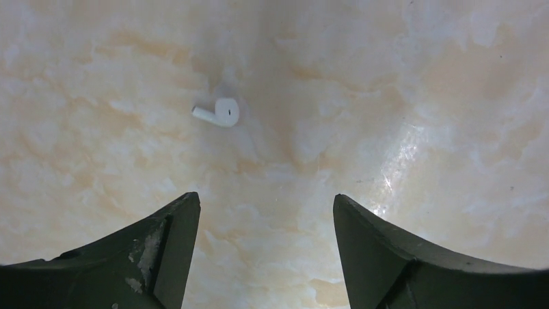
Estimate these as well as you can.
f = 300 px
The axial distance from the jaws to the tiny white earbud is 6.3 cm.
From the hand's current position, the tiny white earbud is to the left.
